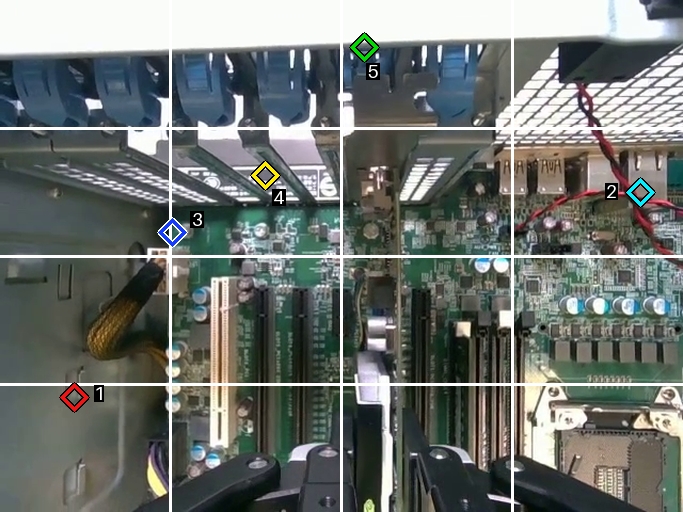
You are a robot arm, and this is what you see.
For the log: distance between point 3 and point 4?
The direct distance between point 3 and point 4 works out to 9.6 centimeters.
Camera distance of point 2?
Measured from the camera, point 2 is 18.3 centimeters away.
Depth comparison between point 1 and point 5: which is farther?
Between point 1 and point 5, the one lying at greater depth is point 1.
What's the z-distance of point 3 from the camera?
Seen from the camera, point 3 lies at a depth of 22.9 centimeters.
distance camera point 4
Point 4 lies at roughly 15.9 centimeters from the camera.
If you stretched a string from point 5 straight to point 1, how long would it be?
The real-world distance between point 5 and point 1 is approximately 17.3 centimeters.
